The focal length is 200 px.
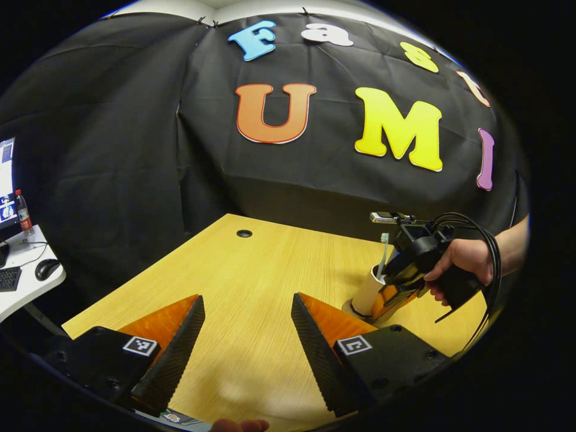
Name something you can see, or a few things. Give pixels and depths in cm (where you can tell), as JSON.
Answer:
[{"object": "white side table", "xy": [23, 284]}, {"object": "wooden desk", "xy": [241, 269], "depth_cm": 38.7}, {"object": "toothbrush", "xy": [383, 249]}, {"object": "pale round coaster", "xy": [349, 310]}]

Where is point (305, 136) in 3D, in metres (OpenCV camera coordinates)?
(0.070, -0.303, 0.592)

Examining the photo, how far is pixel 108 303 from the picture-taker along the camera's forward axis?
0.598 ft

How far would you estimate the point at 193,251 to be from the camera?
41.3 centimetres

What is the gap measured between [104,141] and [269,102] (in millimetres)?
593

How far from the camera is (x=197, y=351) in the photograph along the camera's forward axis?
177mm

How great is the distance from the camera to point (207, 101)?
22.20 inches

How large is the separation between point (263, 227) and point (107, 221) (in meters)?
0.551

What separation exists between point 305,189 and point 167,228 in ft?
1.848

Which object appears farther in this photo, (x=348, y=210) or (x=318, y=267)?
(x=348, y=210)

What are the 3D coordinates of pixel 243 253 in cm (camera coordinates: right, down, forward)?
(-10.6, 10.5, 44.8)

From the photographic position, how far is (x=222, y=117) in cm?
59.3

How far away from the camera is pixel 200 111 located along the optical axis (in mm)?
573

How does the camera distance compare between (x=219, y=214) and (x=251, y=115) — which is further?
(x=219, y=214)

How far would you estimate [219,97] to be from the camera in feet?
1.862

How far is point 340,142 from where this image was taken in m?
0.581

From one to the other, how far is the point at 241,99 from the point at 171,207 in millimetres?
556

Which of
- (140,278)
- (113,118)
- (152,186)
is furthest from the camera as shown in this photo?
(152,186)
